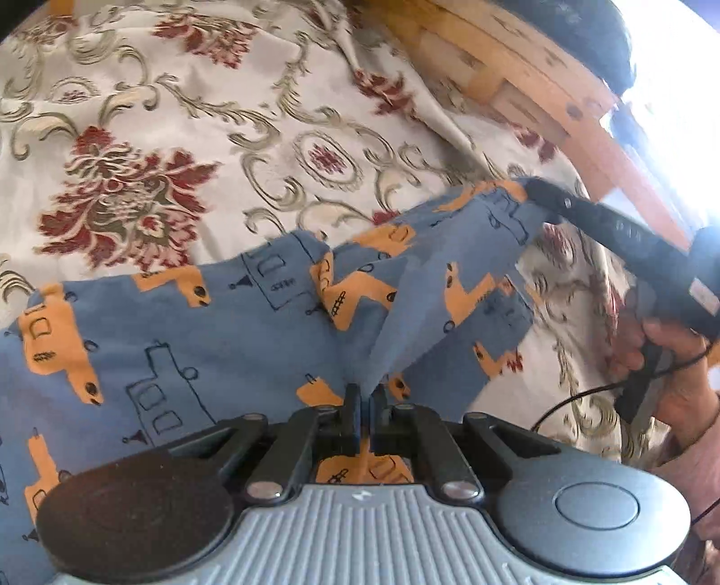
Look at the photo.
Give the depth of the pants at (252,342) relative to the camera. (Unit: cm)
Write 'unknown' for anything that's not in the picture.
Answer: 18.8 cm
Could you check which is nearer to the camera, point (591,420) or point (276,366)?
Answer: point (276,366)
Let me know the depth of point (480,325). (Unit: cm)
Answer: 29.0 cm
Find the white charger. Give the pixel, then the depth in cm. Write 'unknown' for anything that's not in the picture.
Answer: unknown
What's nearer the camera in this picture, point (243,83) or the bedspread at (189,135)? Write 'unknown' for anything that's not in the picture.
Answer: the bedspread at (189,135)
